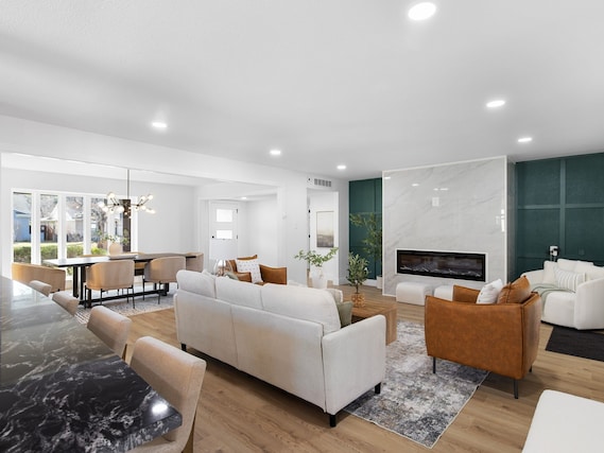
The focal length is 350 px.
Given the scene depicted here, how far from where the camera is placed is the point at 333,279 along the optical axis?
859 centimetres

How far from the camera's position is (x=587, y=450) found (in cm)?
130

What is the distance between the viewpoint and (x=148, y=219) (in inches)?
354

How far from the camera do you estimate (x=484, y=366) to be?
9.45 feet

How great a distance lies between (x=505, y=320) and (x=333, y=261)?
234 inches

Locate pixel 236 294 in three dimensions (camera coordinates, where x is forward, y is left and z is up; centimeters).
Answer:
(307, 58, -60)

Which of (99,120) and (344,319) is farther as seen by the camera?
(99,120)

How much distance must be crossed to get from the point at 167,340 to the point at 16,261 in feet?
16.8

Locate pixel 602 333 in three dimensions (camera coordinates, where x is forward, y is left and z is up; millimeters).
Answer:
(4468, -3893, -1388)

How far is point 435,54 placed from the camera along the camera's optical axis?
7.77ft

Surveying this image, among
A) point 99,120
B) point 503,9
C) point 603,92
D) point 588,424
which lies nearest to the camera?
point 588,424

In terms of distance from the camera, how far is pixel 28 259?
7.34m

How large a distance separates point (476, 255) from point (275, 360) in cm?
456

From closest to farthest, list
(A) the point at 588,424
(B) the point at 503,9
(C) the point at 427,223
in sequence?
1. (A) the point at 588,424
2. (B) the point at 503,9
3. (C) the point at 427,223

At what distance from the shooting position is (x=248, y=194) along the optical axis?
830 cm

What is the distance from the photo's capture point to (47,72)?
2.68 meters

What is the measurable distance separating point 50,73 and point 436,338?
152 inches

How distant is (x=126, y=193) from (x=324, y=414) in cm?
780

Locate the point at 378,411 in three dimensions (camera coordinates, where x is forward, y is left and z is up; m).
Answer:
(2.60, -0.57, -1.38)

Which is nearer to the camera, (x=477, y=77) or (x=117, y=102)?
(x=477, y=77)

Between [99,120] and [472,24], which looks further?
[99,120]

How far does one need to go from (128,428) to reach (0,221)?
4.12 meters

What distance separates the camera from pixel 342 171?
23.8ft
